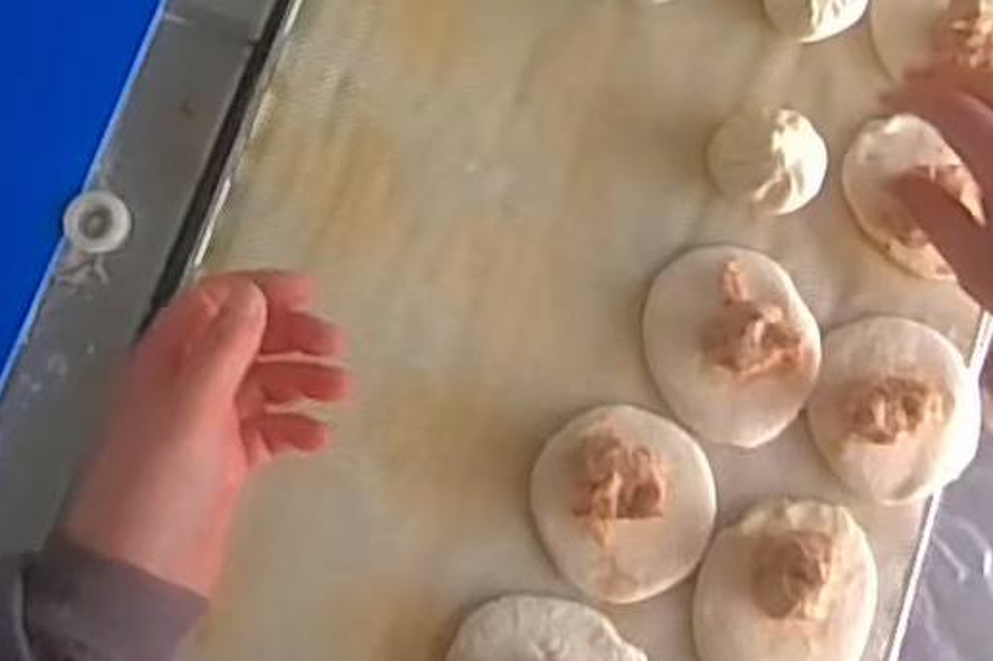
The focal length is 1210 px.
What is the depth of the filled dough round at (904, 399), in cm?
60.6
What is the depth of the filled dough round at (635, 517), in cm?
59.0
